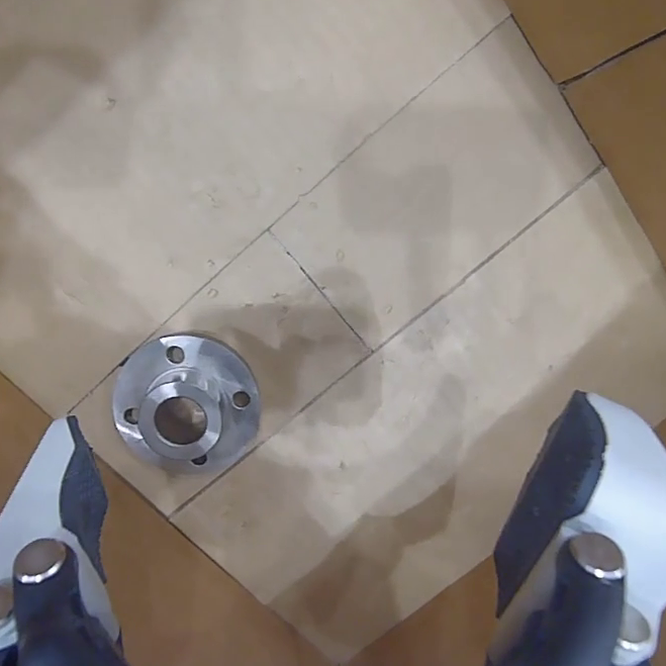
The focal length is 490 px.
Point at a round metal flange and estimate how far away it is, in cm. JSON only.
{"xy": [185, 415], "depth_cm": 19.1}
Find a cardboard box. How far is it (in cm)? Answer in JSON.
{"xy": [196, 138], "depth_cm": 16.2}
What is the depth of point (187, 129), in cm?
16.1
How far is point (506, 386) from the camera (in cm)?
19.9
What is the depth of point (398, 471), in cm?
20.7
